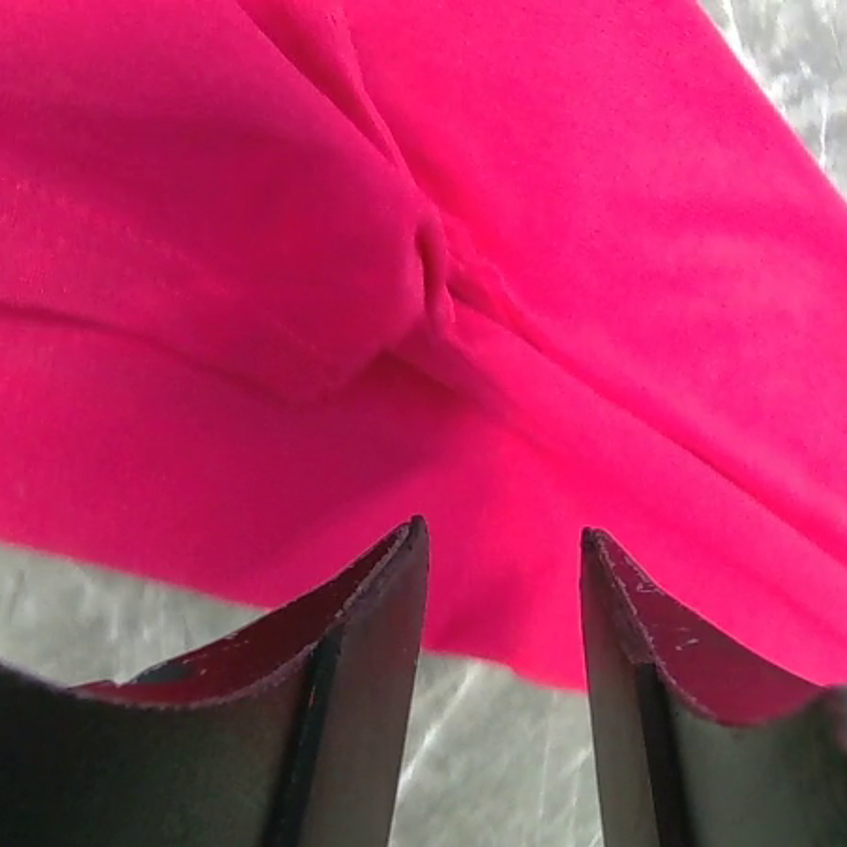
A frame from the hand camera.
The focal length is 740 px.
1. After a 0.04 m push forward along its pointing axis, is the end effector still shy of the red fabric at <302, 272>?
Yep
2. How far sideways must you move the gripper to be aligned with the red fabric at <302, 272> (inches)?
Maybe 1.9 in left.
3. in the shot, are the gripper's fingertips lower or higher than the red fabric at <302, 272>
The gripper's fingertips are lower in the shot.
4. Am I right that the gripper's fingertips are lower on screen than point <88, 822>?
Nope.
